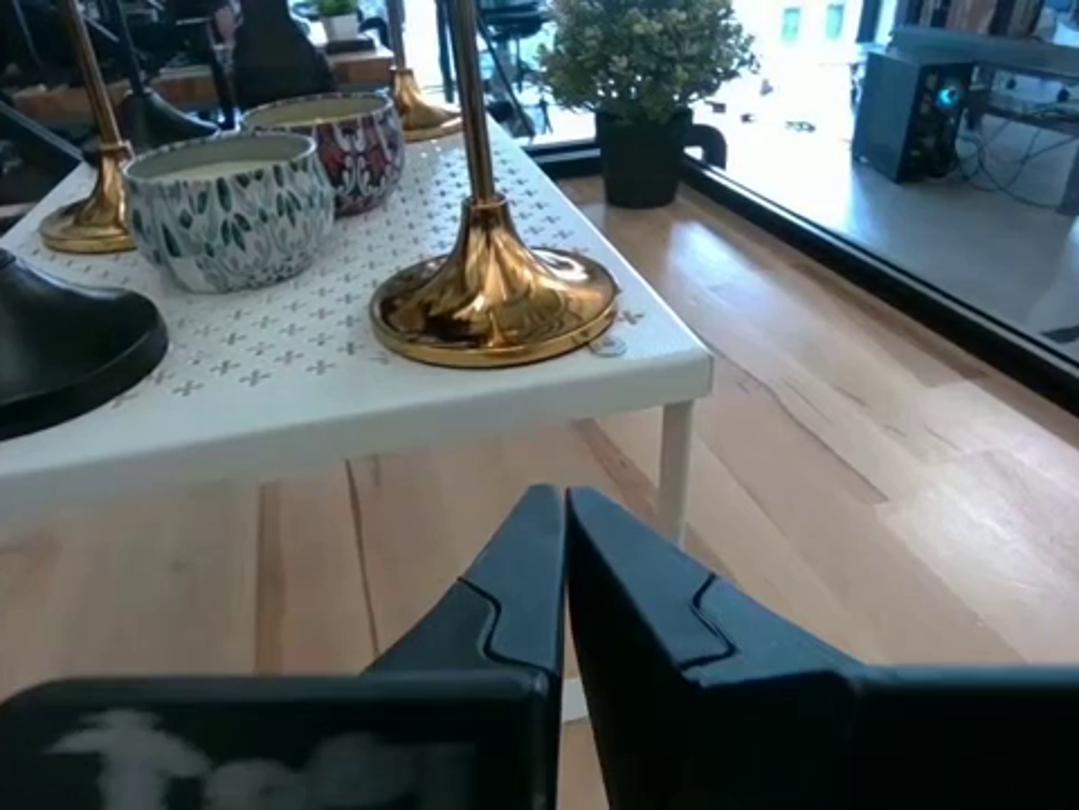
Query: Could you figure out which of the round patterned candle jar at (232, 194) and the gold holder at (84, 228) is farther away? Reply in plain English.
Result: I think the gold holder.
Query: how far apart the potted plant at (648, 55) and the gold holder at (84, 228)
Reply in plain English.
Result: 44.3 cm
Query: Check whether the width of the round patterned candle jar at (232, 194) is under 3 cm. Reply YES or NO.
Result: NO.
